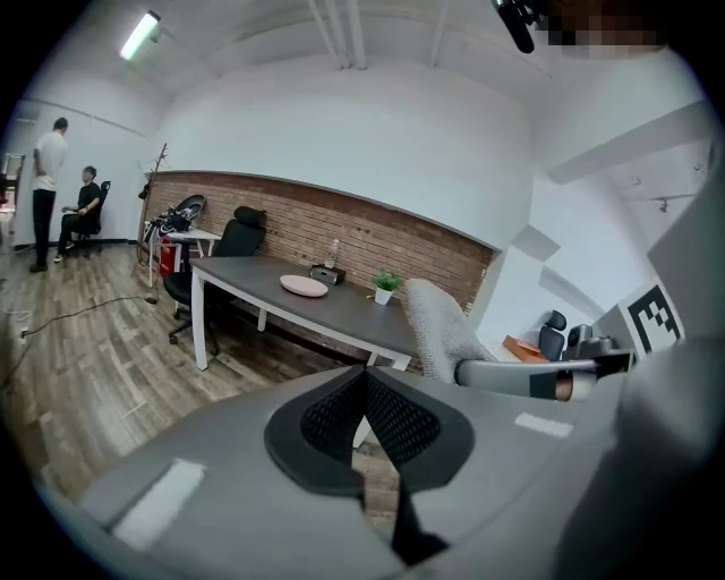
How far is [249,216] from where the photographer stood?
1.297m

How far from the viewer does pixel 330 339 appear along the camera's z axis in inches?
60.75

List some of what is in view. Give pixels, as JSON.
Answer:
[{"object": "plate", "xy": [304, 287]}]

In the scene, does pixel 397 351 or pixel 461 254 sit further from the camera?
pixel 461 254

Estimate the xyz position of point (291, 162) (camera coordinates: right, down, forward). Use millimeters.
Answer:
(-612, -1038, 1186)

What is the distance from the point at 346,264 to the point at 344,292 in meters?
0.395

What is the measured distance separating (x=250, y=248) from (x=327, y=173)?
2.883 ft

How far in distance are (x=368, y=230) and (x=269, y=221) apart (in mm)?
938

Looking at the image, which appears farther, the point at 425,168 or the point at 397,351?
the point at 425,168

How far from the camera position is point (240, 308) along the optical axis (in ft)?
5.274

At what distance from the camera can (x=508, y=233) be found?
1.091 m

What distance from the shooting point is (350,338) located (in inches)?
24.54

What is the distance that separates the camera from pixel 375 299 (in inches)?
44.76

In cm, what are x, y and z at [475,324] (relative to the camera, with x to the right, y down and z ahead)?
(88.8, 31.1, 121.8)

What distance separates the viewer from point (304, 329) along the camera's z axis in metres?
1.559

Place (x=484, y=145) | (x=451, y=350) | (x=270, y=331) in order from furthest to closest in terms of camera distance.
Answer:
(x=270, y=331) > (x=484, y=145) > (x=451, y=350)

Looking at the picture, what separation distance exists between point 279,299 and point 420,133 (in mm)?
1533

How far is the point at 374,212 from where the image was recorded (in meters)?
1.320
